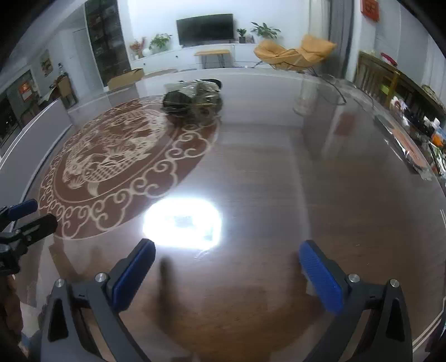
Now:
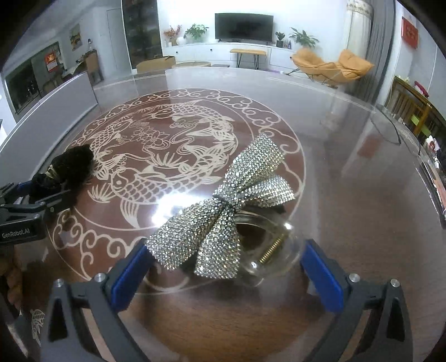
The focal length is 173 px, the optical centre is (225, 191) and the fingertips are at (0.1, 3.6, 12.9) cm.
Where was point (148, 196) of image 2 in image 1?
[104, 176]
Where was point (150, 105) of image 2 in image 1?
[112, 117]
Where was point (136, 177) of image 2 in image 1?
[98, 167]
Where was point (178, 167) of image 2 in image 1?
[124, 154]
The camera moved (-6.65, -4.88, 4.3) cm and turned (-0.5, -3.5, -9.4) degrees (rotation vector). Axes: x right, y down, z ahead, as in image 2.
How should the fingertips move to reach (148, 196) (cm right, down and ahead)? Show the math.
Same point in image 1: (104, 176)
Lens distortion: too large to triangulate
Depth by eye ≈ 14.1 cm
Right of the camera ≈ -6.8 cm
Down from the camera ≈ 0.5 cm
From the fingertips = (right, down, depth) - fingertips = (-6.8, 0.5, 14.1) - (0.1, 3.6, 12.9) = (-6.9, -3.1, 1.2) cm
Between the fingers? no
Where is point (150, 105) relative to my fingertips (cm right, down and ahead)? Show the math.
Same point in image 1: (112, 117)
Lens distortion: too large to triangulate
Depth by eye ≈ 25.1 cm
Right of the camera ≈ -13.0 cm
Down from the camera ≈ -14.8 cm
From the fingertips = (right, down, depth) - fingertips = (-13.0, -14.8, 25.1) - (0.1, 3.6, 12.9) = (-13.1, -18.4, 12.2) cm
Between the fingers? no
